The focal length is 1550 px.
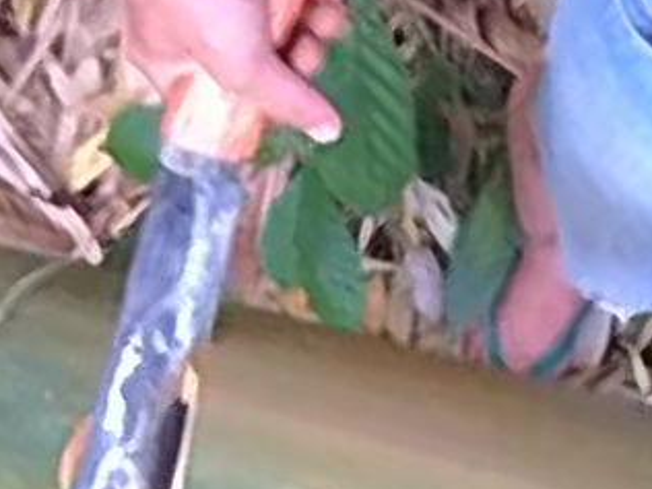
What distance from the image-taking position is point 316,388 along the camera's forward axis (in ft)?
2.196

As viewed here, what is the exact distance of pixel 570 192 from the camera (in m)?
0.823

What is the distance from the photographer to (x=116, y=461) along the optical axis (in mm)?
691

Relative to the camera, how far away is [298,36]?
643 millimetres

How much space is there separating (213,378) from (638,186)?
0.684 ft

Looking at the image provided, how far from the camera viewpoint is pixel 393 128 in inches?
37.85

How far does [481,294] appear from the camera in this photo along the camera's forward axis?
1.374m

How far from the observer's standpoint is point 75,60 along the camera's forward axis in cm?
166.2

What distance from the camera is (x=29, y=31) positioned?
5.663ft

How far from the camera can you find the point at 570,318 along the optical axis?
138.3 cm

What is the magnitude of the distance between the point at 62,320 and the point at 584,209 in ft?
0.908

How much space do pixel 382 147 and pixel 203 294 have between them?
305 mm

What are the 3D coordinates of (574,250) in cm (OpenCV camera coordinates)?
(14.4, 0.3, 89.9)

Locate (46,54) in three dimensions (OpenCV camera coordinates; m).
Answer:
(-0.310, -0.211, 1.727)

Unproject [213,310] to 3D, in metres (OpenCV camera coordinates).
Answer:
(-0.049, 0.029, 0.689)
